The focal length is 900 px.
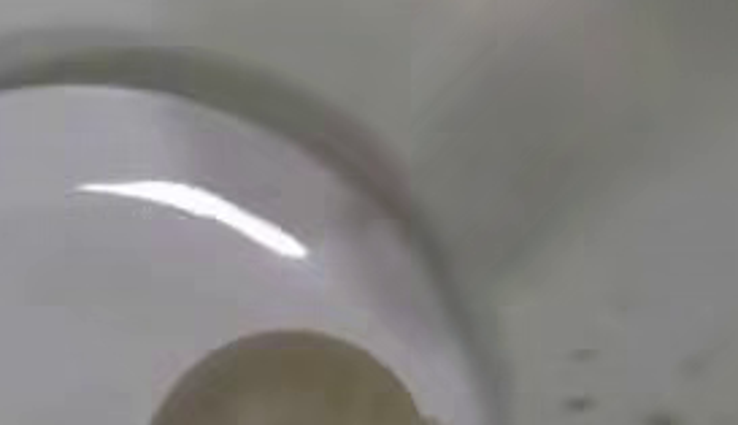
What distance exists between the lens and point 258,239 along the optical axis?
1.149 ft

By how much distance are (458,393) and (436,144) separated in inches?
4.00

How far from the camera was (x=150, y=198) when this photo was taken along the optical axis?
1.115 ft

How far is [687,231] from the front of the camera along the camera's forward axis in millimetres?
405

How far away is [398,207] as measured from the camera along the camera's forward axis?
0.37 meters

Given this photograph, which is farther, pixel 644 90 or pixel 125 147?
pixel 644 90

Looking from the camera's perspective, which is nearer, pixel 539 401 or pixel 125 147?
pixel 125 147

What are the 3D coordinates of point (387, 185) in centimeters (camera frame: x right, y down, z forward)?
(0.6, -1.0, 37.2)

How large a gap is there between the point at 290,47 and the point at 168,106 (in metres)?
0.06

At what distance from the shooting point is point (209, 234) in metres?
0.35

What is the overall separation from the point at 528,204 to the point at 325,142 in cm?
9.0

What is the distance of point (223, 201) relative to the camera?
0.34m

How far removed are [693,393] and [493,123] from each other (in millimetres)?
150

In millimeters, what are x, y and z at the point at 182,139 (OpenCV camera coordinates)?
(-71, -27, 336)

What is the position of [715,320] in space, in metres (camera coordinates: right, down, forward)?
(0.148, 0.048, 0.410)

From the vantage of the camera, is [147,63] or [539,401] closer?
[147,63]

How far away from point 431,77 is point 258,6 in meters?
0.07

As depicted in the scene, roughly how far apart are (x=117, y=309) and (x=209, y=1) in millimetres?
125

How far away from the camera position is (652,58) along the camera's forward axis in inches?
15.64

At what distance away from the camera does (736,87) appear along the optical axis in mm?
407

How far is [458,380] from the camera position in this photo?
1.209 ft
